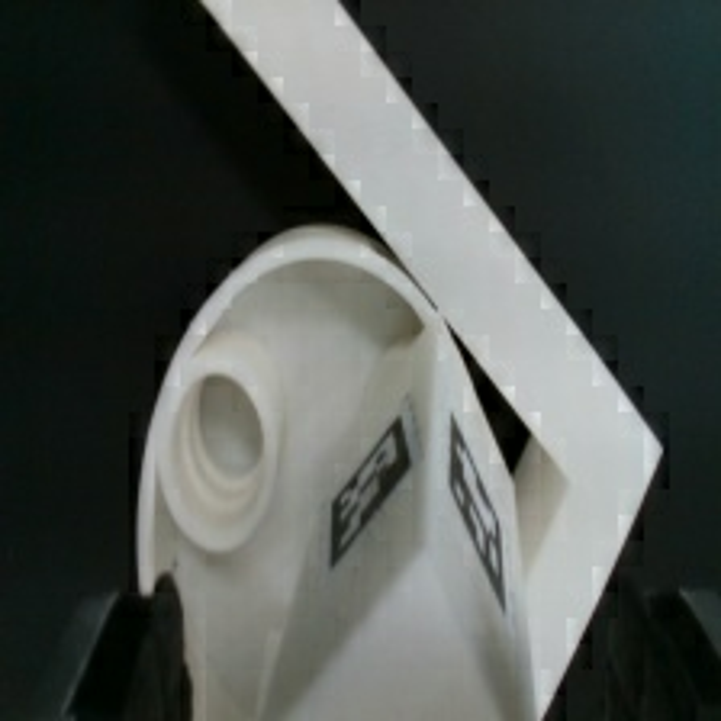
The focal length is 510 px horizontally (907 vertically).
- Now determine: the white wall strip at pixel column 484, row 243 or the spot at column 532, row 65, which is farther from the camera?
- the spot at column 532, row 65
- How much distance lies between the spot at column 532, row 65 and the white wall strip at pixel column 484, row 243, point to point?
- roughly 4.7 cm
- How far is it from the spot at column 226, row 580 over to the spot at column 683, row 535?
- roughly 15.6 cm
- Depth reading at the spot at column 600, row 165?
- roughly 16.3 cm
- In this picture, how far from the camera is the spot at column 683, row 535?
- roughly 17.8 cm
